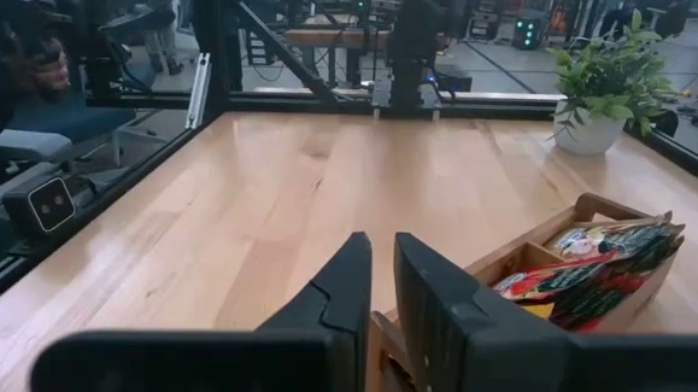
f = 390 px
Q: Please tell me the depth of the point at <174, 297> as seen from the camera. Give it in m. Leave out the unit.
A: 0.304
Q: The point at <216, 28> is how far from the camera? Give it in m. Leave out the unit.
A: 0.687
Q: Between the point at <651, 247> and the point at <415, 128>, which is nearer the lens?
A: point at <651, 247>
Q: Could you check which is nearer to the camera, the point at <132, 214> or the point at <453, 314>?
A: point at <453, 314>
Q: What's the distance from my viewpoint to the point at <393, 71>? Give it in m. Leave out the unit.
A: 0.692
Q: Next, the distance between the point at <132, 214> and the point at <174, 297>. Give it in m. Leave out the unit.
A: 0.150
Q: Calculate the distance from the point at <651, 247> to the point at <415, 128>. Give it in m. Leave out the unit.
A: 0.432
